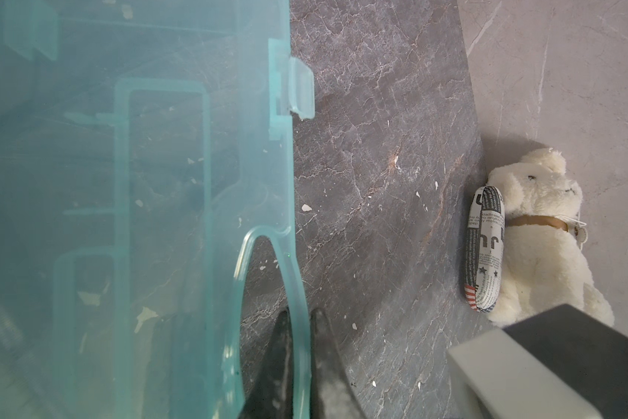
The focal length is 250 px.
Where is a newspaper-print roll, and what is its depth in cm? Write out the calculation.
Position in the image: (485, 227)
Edge pixels: (480, 311), (488, 186)
Size in pixels = sqrt((488 - 480)**2 + (311 - 186)**2) = 125 px
True size ~ 15.7 cm
Depth = focal length * true size / size in pixels = 250 * 15.7 / 125 = 31.4 cm
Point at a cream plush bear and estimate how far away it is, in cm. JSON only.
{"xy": [547, 278], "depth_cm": 31.9}
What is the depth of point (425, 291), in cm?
27.8
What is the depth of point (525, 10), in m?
0.39
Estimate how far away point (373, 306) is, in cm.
22.5
